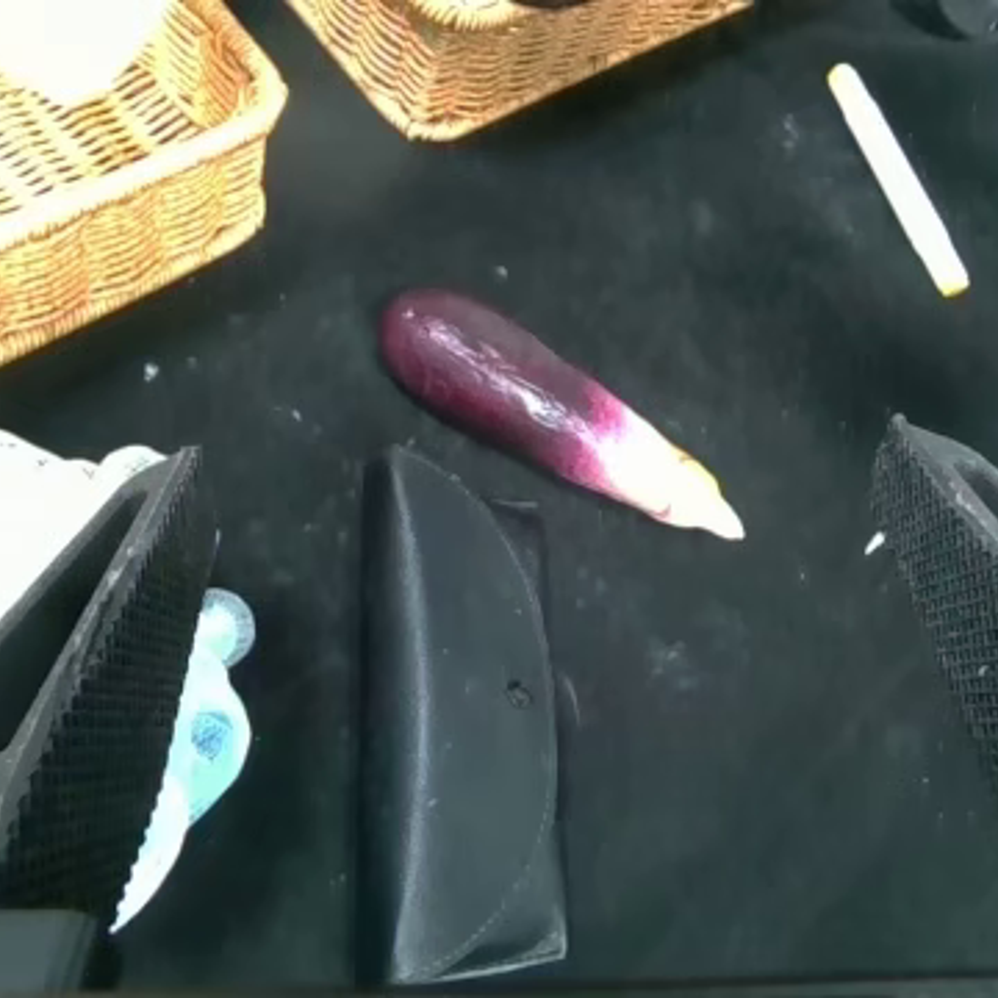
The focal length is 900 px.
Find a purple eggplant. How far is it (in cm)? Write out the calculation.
Position in the image: (472, 364)
Opposite edges: (384, 322), (719, 489)
Size in pixels = sqrt((719 - 384)^2 + (489 - 322)^2) = 374 px
Actual size ≈ 15.2 cm
Distance from the camera = focal length * actual size / size in pixels = 900 * 15.2 / 374 = 36.6 cm
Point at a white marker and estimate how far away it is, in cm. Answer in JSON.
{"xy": [905, 192], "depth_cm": 49.8}
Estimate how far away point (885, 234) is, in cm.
49.2
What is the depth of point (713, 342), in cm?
42.6
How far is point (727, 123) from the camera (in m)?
0.49
